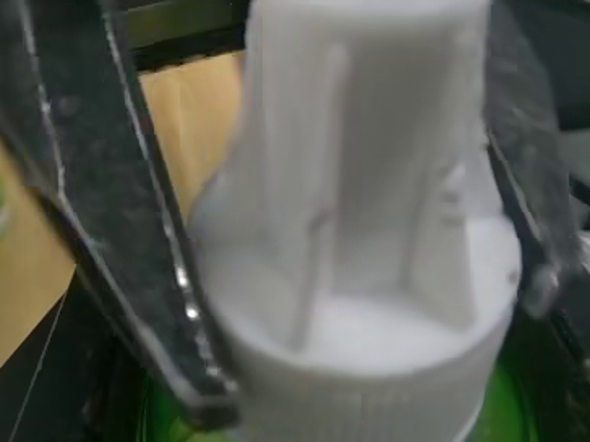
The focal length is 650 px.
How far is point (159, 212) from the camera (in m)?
0.06
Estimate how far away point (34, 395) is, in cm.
6.1
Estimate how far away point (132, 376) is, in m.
0.07
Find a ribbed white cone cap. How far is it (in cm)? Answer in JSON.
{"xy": [384, 311], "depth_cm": 5.6}
